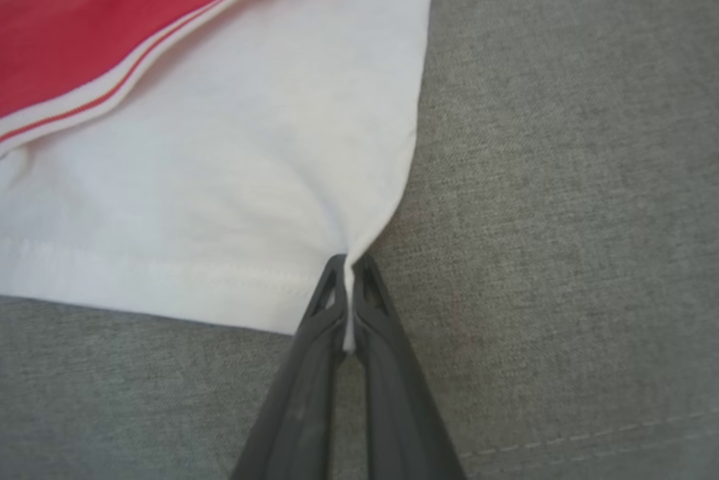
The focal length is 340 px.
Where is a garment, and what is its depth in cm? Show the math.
Position in the image: (175, 210)
Endpoints: (173, 317), (212, 19)
Size in pixels = sqrt((212 - 173)^2 + (317 - 19)^2) = 301 px
Physical size ≈ 9.8 cm
Depth = focal length * physical size / size in pixels = 340 * 9.8 / 301 = 11.1 cm
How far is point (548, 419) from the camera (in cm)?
8.6
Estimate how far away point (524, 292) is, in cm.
9.1
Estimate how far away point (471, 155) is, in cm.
9.8
